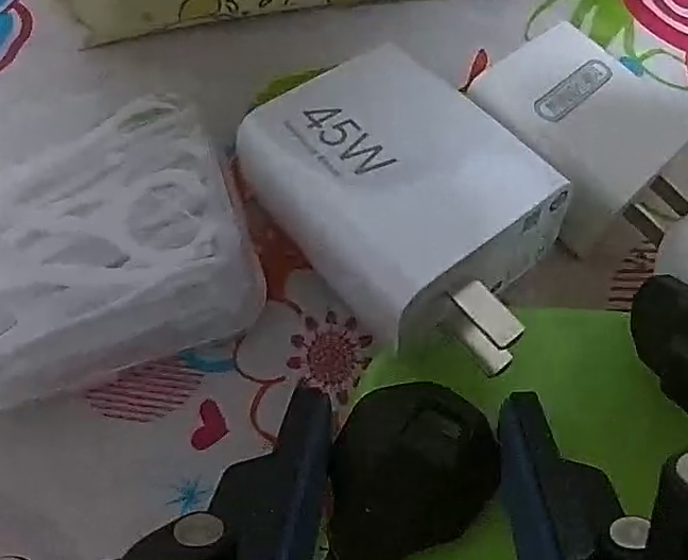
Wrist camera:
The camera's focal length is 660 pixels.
In this picture, how far from the camera is point [114, 44]? 0.17 m
In this picture, how far from the camera is point [626, 436]? 0.13 m
In this picture, how far from the camera is point [22, 420]? 0.13 m
In this picture, how far from the camera is point [390, 258]? 0.11 m
In this picture, how far from the camera is point [45, 536]? 0.12 m
In this picture, how far from the camera is point [647, 64]? 0.18 m
What distance separates point [480, 243] from the camera? 0.11 m
If you measured straight from point [22, 420] to point [626, 436] with a ruler, what would you get? 0.13 m
